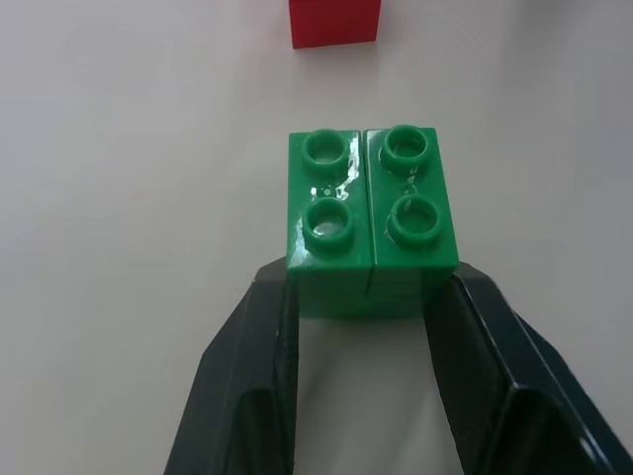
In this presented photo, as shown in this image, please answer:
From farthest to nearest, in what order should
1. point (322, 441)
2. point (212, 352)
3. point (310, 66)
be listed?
1. point (310, 66)
2. point (322, 441)
3. point (212, 352)

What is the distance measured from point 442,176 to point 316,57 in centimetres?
9.9

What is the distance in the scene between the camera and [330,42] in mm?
158

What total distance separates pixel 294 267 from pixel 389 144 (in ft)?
0.113

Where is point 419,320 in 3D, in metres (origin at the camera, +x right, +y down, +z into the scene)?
(0.026, 0.020, 0.097)

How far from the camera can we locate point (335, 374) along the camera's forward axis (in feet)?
0.315

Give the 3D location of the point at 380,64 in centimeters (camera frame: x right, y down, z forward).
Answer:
(2.5, -6.9, 15.3)

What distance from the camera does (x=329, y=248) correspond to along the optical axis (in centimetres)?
7.7

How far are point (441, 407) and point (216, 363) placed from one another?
5.6 cm

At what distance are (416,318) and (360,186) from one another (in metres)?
0.037

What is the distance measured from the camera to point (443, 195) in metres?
0.081

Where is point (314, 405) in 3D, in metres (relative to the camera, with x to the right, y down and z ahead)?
(-0.001, 0.040, 0.094)

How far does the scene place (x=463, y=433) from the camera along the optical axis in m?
0.072

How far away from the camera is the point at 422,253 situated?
0.249 feet

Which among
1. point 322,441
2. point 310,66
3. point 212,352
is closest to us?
point 212,352

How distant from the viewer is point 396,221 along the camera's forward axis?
0.076 meters

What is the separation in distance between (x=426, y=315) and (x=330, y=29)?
120 millimetres

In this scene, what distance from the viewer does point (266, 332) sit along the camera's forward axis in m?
0.066

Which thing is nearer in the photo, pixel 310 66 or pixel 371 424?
pixel 371 424

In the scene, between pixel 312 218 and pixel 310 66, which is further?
pixel 310 66

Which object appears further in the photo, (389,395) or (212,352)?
(389,395)

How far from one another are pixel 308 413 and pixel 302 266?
0.040m

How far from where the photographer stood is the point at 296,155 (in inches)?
3.57
